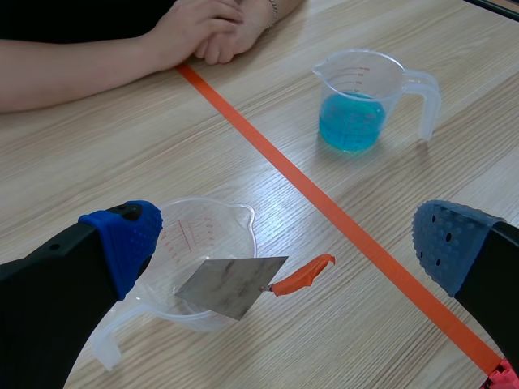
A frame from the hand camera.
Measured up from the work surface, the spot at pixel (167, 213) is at 80 millimetres.
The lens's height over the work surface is 290 millimetres.
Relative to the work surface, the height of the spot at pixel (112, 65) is 40 millimetres.
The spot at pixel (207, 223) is 63 millimetres above the work surface.
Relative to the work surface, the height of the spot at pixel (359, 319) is 0 millimetres.
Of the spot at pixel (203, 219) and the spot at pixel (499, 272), the spot at pixel (203, 219) is lower.
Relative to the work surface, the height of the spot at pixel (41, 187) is 0 millimetres.
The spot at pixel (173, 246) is 39 millimetres above the work surface.
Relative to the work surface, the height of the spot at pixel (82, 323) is 209 millimetres.
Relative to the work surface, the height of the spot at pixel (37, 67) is 59 millimetres.
